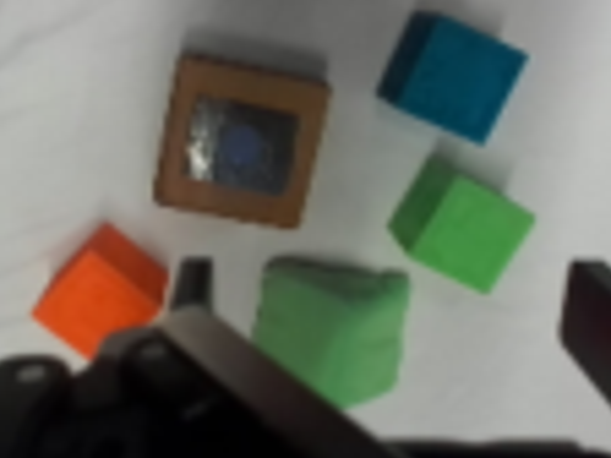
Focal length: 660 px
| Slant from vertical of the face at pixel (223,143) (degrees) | 90 |
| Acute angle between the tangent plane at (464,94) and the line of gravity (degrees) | 87 |
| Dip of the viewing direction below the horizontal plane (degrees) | 71 |
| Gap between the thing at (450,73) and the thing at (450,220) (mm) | 18 |
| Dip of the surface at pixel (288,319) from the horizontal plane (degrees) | 30 |
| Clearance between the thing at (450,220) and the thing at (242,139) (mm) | 62 |
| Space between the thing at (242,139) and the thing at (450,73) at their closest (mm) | 32 |
